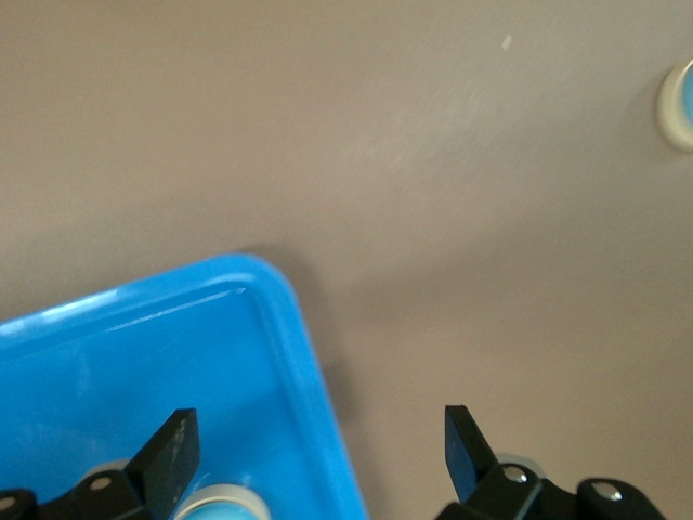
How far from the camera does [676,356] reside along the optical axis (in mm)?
314

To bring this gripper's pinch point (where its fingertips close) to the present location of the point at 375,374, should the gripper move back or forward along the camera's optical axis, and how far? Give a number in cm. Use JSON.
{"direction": "forward", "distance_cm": 12.2}

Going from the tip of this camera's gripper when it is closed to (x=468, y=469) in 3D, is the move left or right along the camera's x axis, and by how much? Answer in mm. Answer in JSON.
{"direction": "right", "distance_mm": 45}

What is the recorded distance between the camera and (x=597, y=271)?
30.0cm

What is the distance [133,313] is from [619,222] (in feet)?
1.08

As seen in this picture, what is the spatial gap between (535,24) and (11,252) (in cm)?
36.3

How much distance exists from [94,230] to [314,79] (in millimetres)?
165

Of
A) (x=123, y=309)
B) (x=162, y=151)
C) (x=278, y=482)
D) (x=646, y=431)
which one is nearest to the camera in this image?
(x=123, y=309)

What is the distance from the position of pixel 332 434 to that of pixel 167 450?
5.73 inches

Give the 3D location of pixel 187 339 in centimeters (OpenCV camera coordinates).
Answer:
(-10.2, 4.9, 26.5)

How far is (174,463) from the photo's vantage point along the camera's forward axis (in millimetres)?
128

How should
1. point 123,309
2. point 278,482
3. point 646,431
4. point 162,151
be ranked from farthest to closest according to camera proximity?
point 646,431, point 278,482, point 162,151, point 123,309

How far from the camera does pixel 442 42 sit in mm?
271

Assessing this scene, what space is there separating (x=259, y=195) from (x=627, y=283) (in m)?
0.27

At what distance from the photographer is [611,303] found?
0.30 meters

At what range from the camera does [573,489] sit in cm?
31.3

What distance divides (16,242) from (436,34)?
0.29 m

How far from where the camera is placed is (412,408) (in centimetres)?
29.1

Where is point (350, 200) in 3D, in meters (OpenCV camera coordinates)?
(0.001, -0.039, 0.273)

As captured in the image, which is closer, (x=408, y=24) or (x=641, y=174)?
(x=408, y=24)

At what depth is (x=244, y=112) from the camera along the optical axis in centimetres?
26.0

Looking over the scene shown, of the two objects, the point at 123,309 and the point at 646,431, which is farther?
the point at 646,431

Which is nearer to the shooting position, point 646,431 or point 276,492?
point 276,492

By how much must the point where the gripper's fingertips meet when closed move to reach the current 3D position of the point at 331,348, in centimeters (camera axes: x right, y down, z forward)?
(-0.1, -0.2, 11.6)

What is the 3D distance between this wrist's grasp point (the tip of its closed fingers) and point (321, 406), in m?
0.09

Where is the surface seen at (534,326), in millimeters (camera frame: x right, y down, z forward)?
(132, 46, 297)

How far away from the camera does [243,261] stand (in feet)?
0.77
